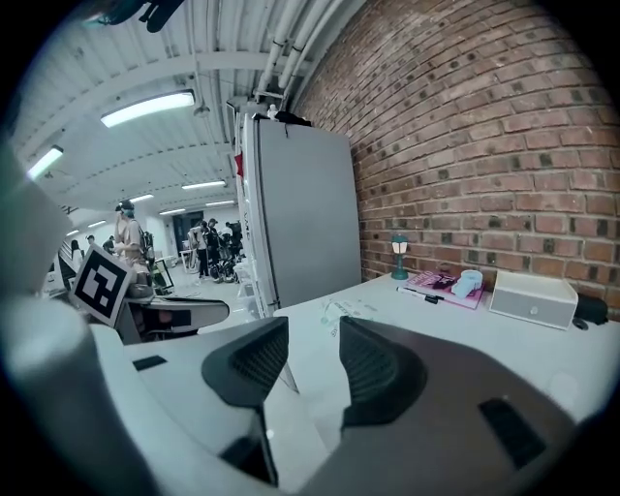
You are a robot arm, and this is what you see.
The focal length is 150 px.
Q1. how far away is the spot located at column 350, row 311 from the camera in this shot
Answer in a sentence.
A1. The spot located at column 350, row 311 has a depth from the camera of 33.4 cm.

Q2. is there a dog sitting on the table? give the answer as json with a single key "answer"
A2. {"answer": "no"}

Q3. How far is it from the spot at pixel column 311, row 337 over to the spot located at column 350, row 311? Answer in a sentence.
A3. The 3D distance between the spot at pixel column 311, row 337 and the spot located at column 350, row 311 comes to 11.2 cm.

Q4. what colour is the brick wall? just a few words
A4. reddish brown

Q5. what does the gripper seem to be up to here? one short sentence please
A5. it seems to be reaching over a white table with its jaws open, maybe about to pick something up.

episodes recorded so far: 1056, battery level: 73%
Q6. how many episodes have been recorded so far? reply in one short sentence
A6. 1056 episodes have been recorded so far.

